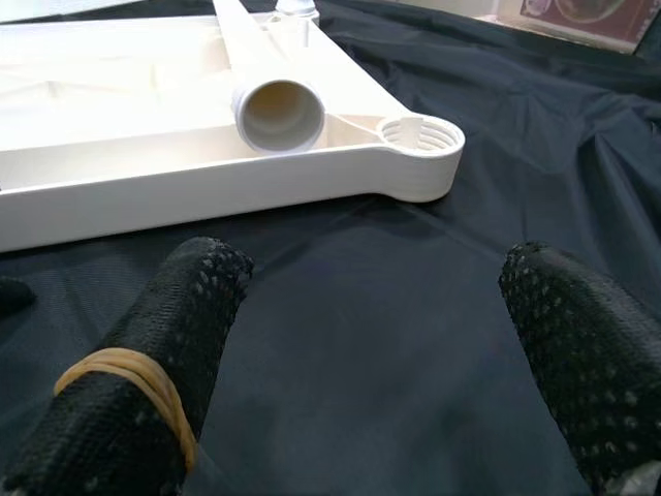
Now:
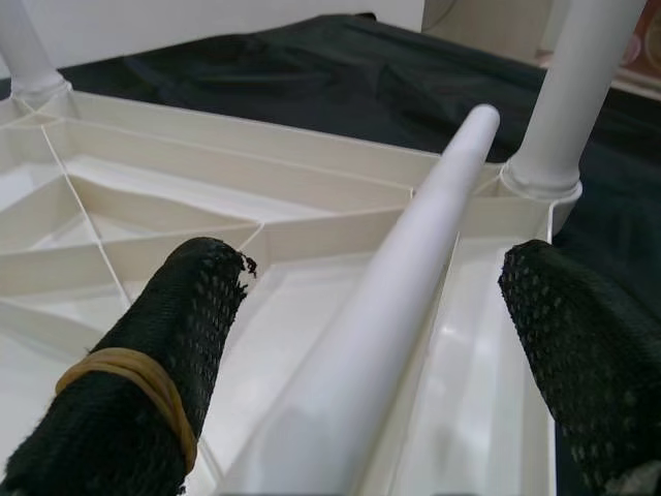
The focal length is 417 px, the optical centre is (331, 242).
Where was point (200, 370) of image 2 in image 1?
on the gripper
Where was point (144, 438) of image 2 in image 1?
on the gripper
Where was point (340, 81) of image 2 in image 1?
hidden
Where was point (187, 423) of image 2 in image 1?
on the gripper
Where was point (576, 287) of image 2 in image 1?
on the gripper
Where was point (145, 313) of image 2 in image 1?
on the gripper
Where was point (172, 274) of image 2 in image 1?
on the gripper
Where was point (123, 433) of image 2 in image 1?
on the gripper
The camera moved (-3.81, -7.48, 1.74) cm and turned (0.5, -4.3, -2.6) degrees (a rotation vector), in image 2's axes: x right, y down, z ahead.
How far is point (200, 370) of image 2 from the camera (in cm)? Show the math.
Same point in image 1: it moves with the camera, so can't triangulate
Estimated depth ≈ 7.1 cm
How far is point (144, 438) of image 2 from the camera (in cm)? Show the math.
Same point in image 1: it moves with the camera, so can't triangulate
Estimated depth ≈ 5.7 cm
